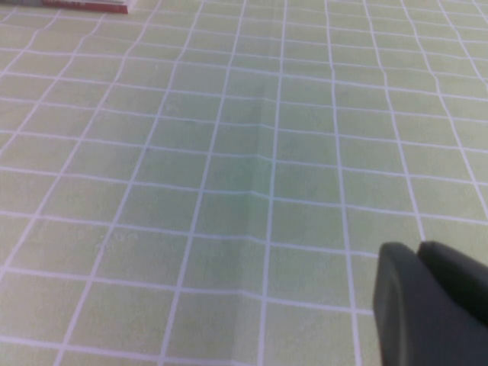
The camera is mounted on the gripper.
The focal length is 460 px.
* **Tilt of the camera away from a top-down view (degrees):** 47
